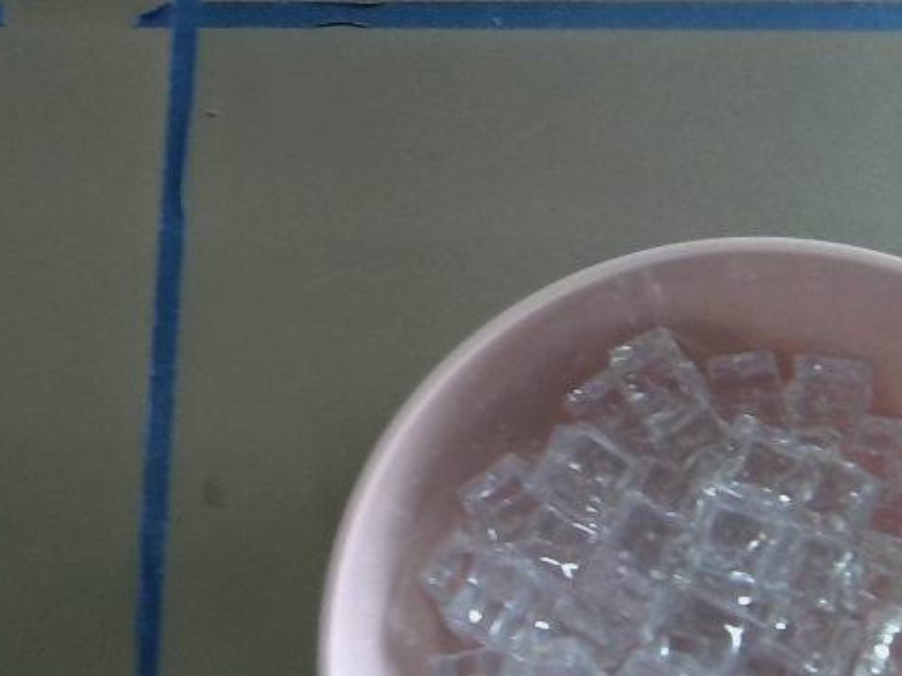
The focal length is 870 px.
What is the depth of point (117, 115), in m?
0.325
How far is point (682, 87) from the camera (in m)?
0.301
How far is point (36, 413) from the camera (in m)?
0.321
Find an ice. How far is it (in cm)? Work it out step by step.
Position in the image: (746, 385)
Opposite edges: (713, 395), (782, 385)
Span in pixels = √((782 − 713)² + (395 − 385)²) = 70 px
Physical span ≈ 1.9 cm
Distance = focal length × physical span ÷ span in pixels = 870 × 1.9 ÷ 70 = 23.6 cm
